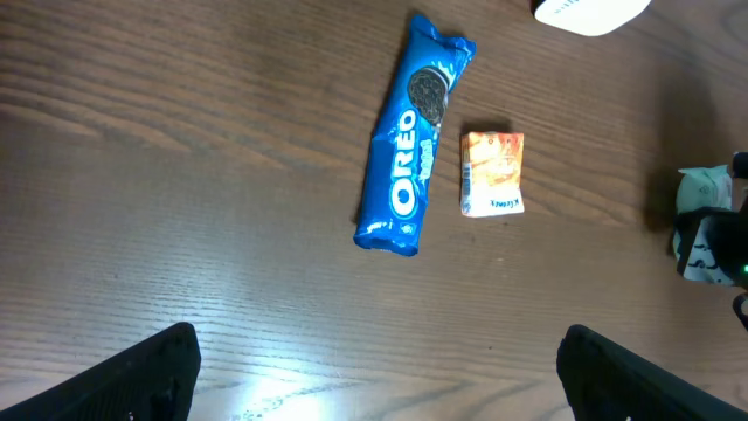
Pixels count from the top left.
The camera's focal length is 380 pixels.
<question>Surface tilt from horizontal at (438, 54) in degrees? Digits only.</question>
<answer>20</answer>
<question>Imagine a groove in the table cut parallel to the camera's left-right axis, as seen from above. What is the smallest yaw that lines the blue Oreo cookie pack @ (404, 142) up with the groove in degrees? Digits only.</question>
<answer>73</answer>
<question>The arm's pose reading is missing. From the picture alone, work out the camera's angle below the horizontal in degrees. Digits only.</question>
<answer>73</answer>
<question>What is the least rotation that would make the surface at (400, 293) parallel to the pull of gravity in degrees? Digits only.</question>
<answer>90</answer>
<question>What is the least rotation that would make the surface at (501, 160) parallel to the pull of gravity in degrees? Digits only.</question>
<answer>84</answer>
